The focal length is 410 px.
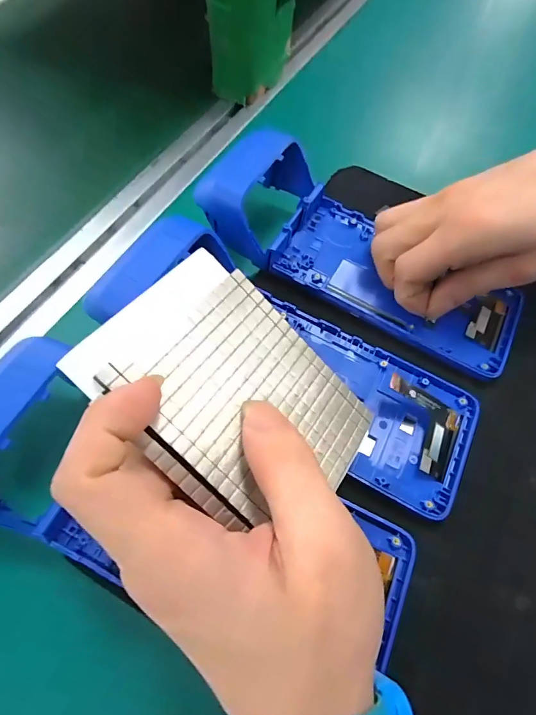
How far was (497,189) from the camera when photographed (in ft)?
0.72

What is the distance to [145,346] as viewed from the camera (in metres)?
0.15

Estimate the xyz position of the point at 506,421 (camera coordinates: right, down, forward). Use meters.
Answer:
(0.146, 0.039, 0.249)

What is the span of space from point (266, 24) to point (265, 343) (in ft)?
1.16

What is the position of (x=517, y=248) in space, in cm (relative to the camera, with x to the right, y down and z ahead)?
(13.3, -5.8, 21.8)

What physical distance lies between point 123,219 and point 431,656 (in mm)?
340

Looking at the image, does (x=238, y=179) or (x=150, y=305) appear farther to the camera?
(x=238, y=179)

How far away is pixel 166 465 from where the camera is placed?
148 mm

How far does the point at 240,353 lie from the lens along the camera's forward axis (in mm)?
176

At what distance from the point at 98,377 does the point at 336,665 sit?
119 millimetres

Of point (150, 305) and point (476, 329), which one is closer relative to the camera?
point (150, 305)

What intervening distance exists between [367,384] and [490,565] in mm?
115

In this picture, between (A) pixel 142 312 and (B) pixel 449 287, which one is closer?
(A) pixel 142 312

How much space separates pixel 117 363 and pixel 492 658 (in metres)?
0.22

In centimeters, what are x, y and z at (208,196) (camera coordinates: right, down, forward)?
(-3.7, -10.1, 25.6)

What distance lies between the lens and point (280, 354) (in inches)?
7.29

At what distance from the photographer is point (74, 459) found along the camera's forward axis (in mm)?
117

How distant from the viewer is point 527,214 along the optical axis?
210mm

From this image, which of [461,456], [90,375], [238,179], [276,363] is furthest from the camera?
[238,179]

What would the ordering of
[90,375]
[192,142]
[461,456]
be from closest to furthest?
[90,375]
[461,456]
[192,142]

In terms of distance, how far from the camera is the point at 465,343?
0.27 m

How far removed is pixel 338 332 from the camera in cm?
25.9

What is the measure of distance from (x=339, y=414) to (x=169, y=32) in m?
0.65
